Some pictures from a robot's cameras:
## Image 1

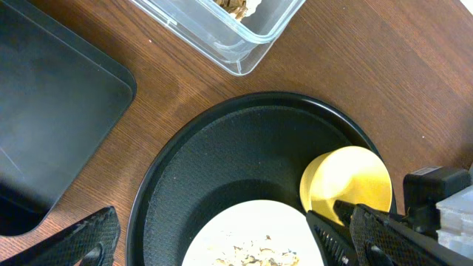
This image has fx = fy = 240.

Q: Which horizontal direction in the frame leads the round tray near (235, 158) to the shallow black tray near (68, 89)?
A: left
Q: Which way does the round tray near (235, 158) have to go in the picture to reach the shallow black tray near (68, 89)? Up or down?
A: up
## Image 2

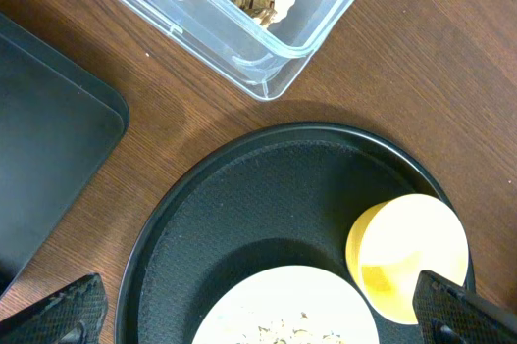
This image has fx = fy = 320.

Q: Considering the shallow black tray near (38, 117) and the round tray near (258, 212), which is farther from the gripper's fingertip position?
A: the shallow black tray
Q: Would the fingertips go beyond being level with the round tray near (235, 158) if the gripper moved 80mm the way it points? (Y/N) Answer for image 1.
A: N
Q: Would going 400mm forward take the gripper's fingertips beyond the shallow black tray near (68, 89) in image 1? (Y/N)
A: Y
